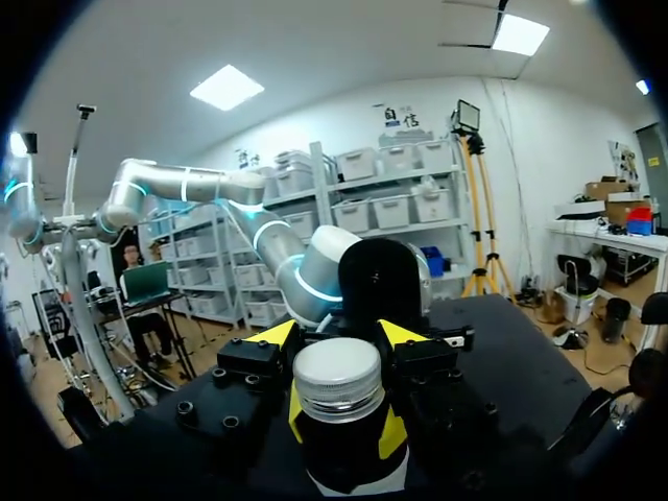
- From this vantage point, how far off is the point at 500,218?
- From where the picture was taken, the point at 500,218 is about 1.71 m away.
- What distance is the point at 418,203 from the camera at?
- Relative to the camera, the point at 418,203 sits at a depth of 1.53 m.
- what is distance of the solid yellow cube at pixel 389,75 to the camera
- I don't see a solid yellow cube.
